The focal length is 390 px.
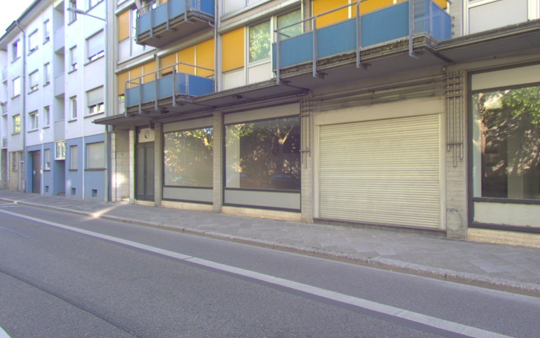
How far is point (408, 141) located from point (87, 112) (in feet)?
61.3

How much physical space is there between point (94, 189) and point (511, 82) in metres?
19.5

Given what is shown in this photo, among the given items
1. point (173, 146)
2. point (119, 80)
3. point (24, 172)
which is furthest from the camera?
point (24, 172)

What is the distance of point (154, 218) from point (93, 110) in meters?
11.7

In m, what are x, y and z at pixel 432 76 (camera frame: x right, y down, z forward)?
(3.49, -1.93, 8.10)

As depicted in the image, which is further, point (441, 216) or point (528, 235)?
point (441, 216)

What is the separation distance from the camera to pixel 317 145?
1035 cm

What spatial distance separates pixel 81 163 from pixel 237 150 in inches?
489

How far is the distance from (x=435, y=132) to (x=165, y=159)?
11294mm

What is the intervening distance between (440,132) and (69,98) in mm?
21899

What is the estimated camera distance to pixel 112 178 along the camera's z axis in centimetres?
1911

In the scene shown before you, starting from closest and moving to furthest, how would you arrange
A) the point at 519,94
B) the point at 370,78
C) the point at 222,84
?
the point at 519,94 → the point at 370,78 → the point at 222,84

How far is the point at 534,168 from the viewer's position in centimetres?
1301

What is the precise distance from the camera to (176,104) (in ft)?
41.4

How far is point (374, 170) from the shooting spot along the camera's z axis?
914cm

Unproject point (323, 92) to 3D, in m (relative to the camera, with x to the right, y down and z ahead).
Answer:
(1.42, -1.96, 10.07)

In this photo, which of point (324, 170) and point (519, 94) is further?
point (324, 170)

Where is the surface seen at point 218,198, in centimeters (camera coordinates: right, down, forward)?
(-173, 96, 1325)

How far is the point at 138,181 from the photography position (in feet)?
57.7

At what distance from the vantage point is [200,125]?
560 inches

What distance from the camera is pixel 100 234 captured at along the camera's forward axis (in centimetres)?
1041

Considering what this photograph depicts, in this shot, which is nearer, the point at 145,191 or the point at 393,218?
the point at 393,218

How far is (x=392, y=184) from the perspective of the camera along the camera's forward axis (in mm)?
8816
